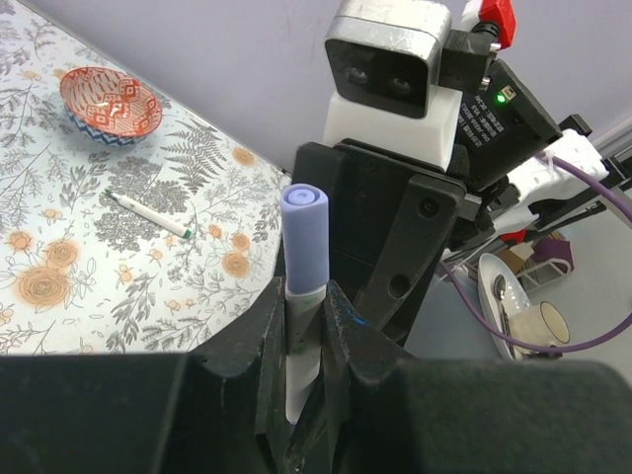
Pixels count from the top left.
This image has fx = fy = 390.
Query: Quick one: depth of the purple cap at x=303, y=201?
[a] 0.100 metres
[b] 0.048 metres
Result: a
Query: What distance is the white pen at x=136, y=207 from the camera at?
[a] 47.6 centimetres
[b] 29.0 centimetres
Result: a
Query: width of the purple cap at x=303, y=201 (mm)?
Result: 13 millimetres
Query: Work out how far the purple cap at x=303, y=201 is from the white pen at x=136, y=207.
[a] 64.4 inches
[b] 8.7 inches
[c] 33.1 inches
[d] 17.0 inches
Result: d
